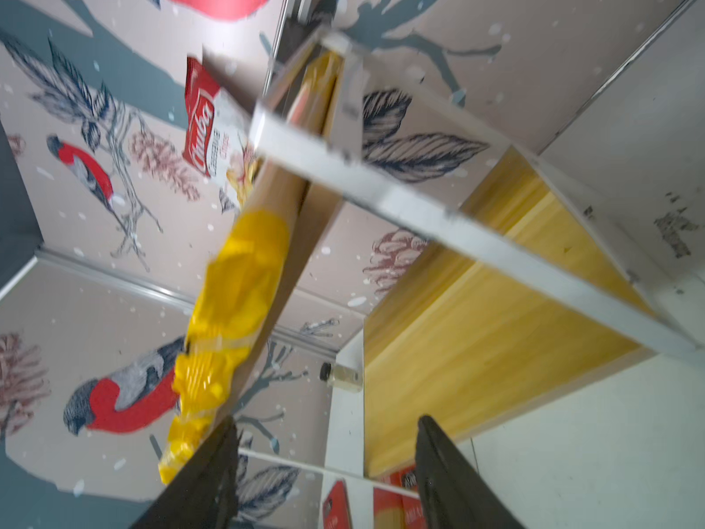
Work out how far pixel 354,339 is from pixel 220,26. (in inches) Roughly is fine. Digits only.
30
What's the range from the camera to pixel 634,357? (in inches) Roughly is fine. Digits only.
6
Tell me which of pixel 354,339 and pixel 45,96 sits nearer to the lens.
pixel 45,96
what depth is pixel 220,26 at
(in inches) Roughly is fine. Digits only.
17
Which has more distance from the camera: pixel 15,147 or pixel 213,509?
pixel 15,147
